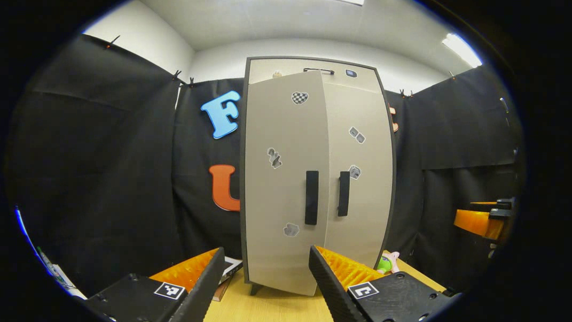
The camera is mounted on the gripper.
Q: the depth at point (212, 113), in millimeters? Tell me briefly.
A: From the lens, point (212, 113) is about 1012 millimeters away.
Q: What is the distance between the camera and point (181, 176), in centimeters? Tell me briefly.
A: The camera sees point (181, 176) at a depth of 89.0 centimeters.
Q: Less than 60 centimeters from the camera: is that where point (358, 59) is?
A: no
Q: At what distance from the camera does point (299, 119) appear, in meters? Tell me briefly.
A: The camera sees point (299, 119) at a depth of 0.402 meters.
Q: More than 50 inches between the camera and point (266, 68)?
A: no
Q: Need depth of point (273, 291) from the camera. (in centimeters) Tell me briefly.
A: The estimated depth of point (273, 291) from the camera is 50.0 centimeters.
